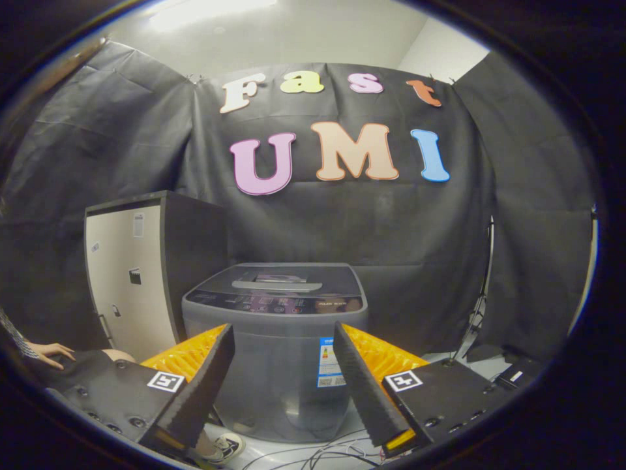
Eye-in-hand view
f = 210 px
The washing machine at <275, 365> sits 32.0 centimeters from the camera.
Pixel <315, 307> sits 35.8 centimeters from the camera.
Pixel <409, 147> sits 79.7 centimeters from the camera.
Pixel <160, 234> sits 32.4 centimeters from the camera.
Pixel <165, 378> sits 5.3 centimeters from the camera.
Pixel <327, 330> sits 32.2 centimeters from the camera.
